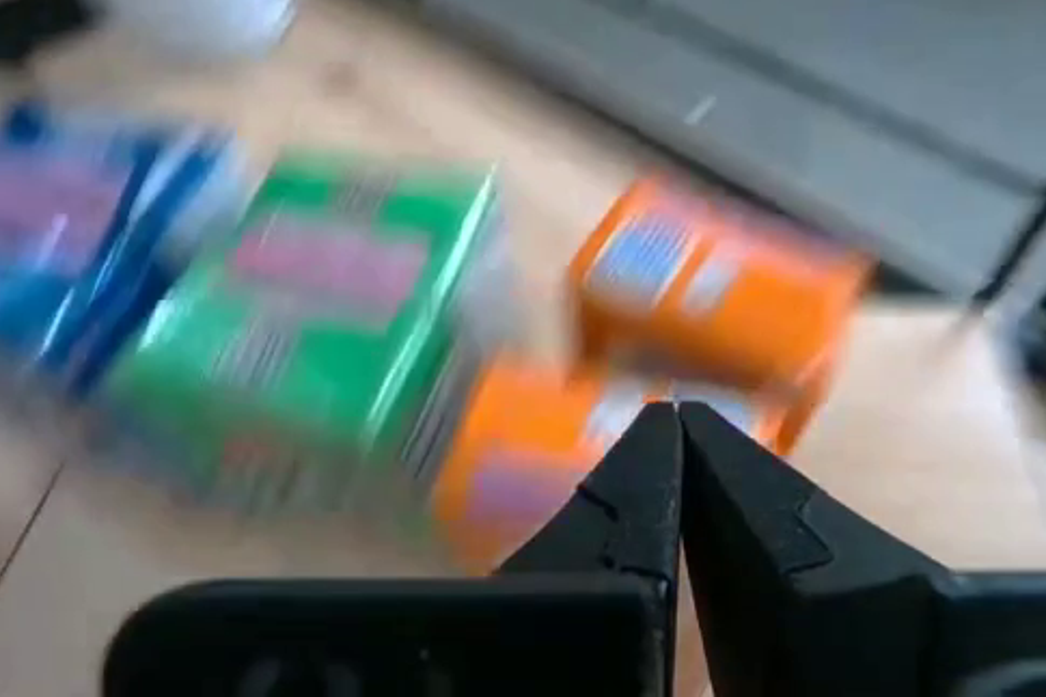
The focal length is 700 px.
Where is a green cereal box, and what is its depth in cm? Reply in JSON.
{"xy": [294, 370], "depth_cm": 16.7}
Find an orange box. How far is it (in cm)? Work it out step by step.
Position in the image: (712, 290)
Opposite edges: (577, 255), (835, 359)
Span in the image = √((835 − 577)² + (359 − 255)²) = 278 px
Physical span ≈ 7.2 cm
Distance = focal length × physical span / span in the image = 700 × 7.2 / 278 = 18.1 cm
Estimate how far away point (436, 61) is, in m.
0.531
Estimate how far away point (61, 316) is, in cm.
18.0
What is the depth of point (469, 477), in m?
0.150
